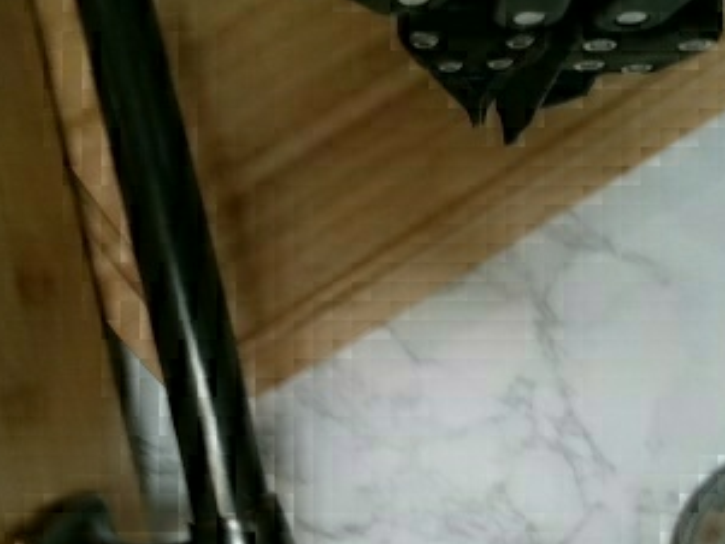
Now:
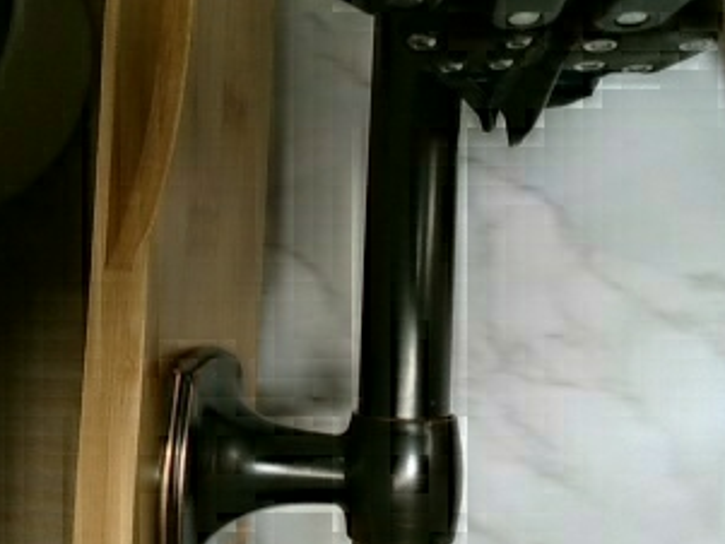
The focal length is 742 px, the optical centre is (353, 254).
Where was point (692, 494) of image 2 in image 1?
out of view
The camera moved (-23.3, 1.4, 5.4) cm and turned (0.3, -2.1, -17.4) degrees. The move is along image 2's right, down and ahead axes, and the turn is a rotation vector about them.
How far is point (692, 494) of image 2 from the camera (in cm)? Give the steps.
Match in image 1: out of view, so can't triangulate
Estimated depth ≈ 24.2 cm
